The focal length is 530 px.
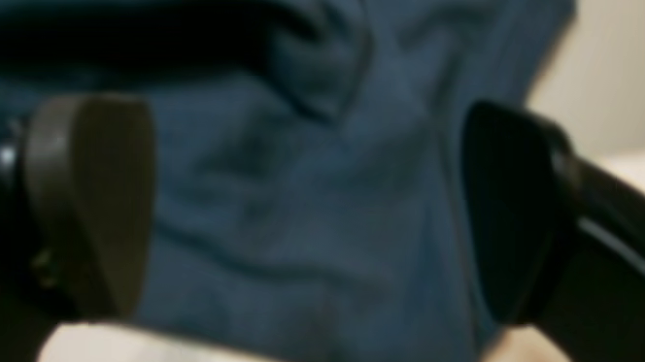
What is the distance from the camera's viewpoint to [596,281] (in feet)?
0.232

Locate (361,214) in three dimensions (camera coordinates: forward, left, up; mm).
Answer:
(214, -15, -14)

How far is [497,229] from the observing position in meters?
0.089

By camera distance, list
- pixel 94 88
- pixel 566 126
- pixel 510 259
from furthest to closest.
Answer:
pixel 566 126, pixel 94 88, pixel 510 259

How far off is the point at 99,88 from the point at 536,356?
0.682 feet

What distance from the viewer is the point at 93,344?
0.600ft

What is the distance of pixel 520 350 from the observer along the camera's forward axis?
0.228 meters

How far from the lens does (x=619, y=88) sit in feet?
0.843

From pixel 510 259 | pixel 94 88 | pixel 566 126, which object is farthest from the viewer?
pixel 566 126

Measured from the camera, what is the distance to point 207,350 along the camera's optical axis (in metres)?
0.193

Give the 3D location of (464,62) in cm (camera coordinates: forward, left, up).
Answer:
(23.6, -6.2, 5.2)

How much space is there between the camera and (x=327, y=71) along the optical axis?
0.713ft

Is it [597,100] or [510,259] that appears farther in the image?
[597,100]

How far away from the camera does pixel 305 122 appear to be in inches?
8.42

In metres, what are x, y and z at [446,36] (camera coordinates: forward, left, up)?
(0.234, -0.054, 0.063)

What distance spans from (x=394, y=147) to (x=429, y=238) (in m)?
0.040

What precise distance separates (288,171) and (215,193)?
3.0cm

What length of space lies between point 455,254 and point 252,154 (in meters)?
0.094

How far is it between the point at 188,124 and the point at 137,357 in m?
0.086

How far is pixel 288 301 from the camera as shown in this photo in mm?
201

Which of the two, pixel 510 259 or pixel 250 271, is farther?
pixel 250 271

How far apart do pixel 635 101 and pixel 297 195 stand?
173 mm
